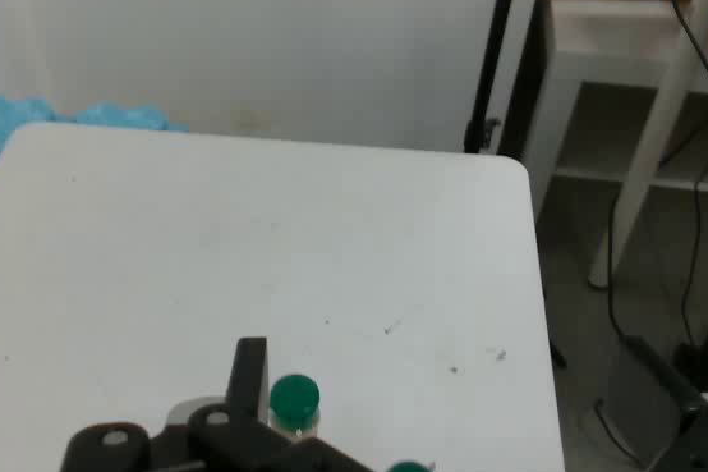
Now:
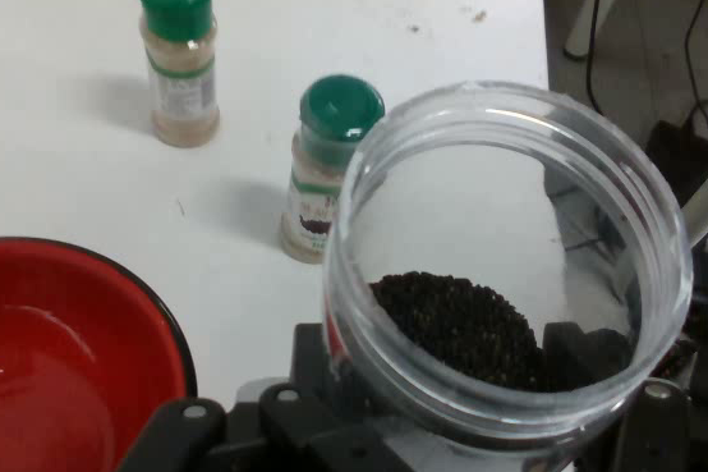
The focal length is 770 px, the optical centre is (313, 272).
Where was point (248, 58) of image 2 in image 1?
[335, 403]
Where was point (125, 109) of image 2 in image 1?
hidden
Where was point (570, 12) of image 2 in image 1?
[589, 246]
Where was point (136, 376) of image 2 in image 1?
out of view
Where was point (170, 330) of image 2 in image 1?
out of view
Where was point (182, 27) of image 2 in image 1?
[299, 423]
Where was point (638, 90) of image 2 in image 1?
[658, 314]
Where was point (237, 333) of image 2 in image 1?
out of view
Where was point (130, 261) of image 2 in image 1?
out of view
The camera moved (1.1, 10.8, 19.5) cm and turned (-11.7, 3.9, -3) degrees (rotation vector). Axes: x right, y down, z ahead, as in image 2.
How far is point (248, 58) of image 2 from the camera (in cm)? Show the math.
In image 1: (335, 403)
Lens distortion: small
Corrected for the turn = (335, 403) rotated by (11.7, -3.9, 3) degrees = (280, 244)
Parallax in y = 244 − 58 = 186 px
Pixels from centre = 244 − 272 = -28 px
Depth = (focal length × move down − pixels from centre × move ahead) ÷ parallax = (770 × 10.8 − (-28) × 19.5) ÷ 186 = (8316 − (-546)) ÷ 186 = 8862 ÷ 186 = 47.6 cm
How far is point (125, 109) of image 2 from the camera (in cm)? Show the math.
In image 1: hidden, so can't triangulate
Depth by eye ≈ 45.0 cm
